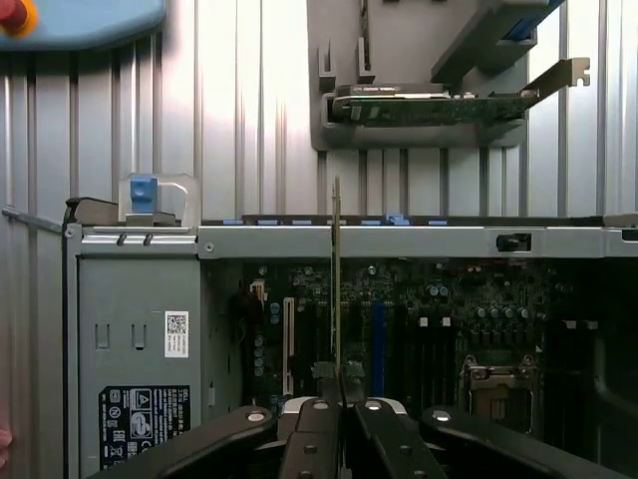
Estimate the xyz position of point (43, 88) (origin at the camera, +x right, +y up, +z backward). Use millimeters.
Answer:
(-261, 149, -369)

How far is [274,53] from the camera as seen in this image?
376mm

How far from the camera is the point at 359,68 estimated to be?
1.155 ft

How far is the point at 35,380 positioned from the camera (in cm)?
37.5

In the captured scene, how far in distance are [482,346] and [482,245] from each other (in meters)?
0.190

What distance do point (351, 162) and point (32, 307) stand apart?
336 mm

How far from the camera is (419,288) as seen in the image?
365 millimetres

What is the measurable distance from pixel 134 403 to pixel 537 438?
1.172 ft

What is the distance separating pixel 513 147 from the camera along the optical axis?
385 mm

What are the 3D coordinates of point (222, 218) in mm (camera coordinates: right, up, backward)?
(-91, 25, -374)

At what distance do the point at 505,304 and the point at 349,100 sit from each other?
23.6 centimetres

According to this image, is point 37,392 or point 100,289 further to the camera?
point 37,392

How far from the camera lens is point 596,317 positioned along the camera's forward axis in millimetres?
366

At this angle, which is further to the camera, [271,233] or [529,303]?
[529,303]

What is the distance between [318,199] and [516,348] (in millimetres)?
235

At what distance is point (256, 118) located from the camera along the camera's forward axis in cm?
37.5

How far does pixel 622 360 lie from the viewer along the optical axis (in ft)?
1.127

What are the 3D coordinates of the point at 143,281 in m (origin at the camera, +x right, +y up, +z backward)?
(-0.095, -0.020, -0.213)

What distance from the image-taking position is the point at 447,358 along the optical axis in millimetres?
364

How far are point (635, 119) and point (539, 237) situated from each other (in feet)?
0.939

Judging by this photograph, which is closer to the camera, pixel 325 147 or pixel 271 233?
pixel 271 233
